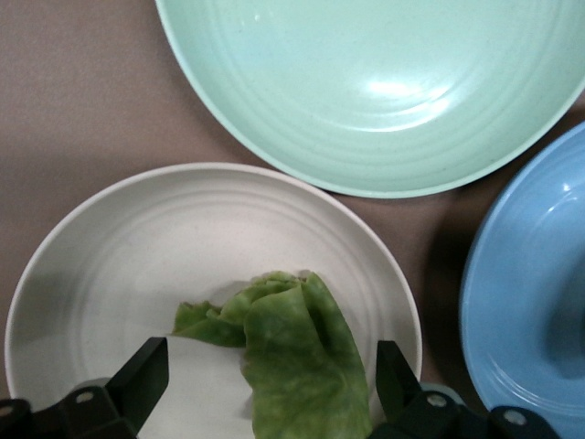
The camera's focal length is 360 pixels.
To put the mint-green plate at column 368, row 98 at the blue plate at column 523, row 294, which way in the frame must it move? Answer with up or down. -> down
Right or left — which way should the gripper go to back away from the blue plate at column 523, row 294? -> left
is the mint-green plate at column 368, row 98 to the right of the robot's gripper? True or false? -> True
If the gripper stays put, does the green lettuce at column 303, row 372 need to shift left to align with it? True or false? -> True
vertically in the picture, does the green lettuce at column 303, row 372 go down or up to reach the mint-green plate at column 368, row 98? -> up
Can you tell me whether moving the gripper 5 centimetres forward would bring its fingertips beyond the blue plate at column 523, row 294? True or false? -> True
